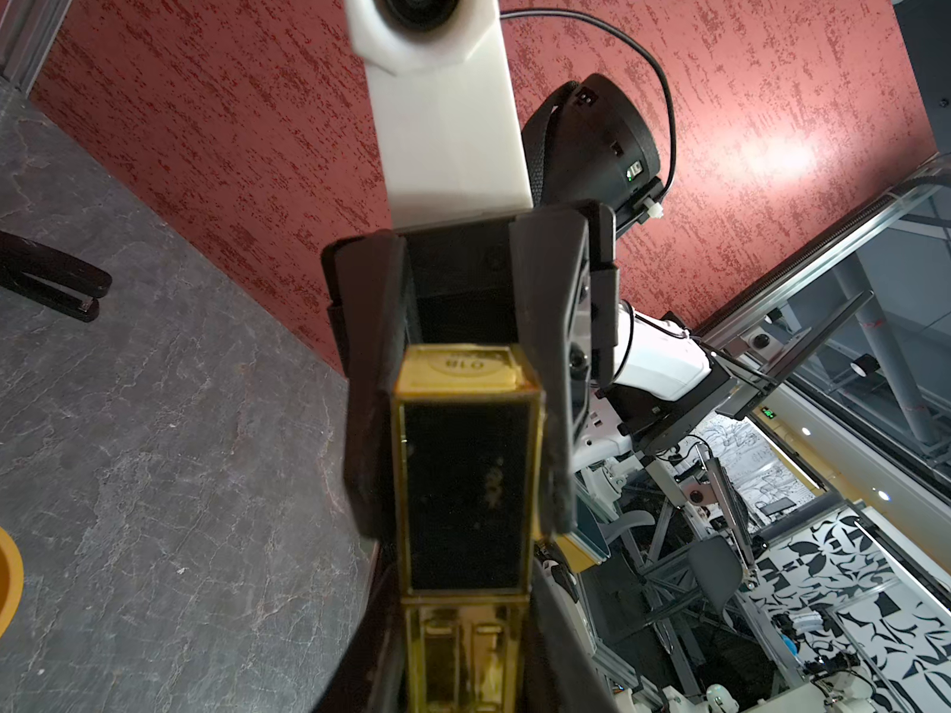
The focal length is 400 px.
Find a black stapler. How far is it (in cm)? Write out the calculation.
Location: (30, 271)
Endpoints: (19, 294), (41, 243)
Size in the image = √((41 − 19)² + (294 − 243)²) = 56 px
Actual size ≈ 5.0 cm
Depth = focal length × actual size / size in the image = 400 × 5.0 / 56 = 35.7 cm
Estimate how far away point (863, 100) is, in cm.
60.2
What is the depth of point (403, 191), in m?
0.127
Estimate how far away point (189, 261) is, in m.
0.583
